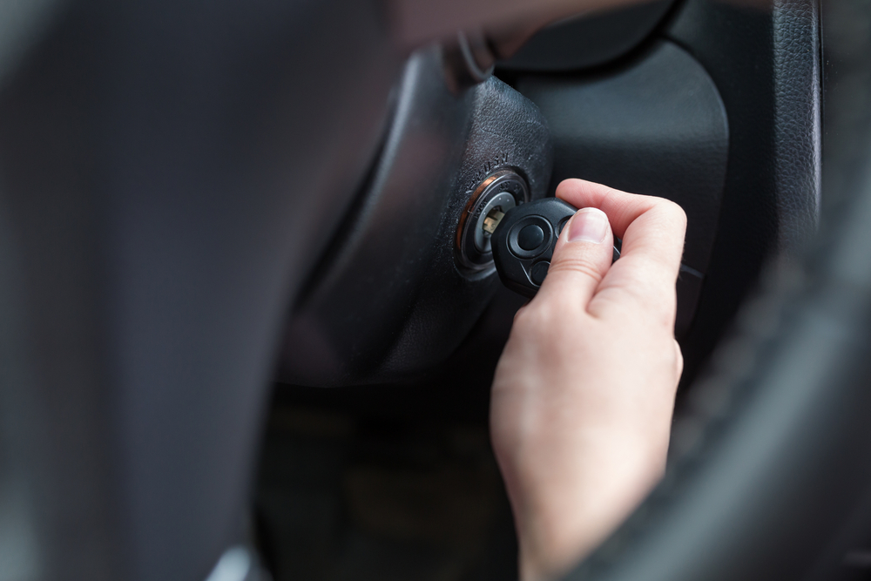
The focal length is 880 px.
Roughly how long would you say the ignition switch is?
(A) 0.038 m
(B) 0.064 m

(A) 0.038 m

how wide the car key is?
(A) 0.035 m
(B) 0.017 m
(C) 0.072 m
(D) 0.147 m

(A) 0.035 m

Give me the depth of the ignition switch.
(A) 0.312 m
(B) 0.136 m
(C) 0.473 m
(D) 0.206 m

(A) 0.312 m

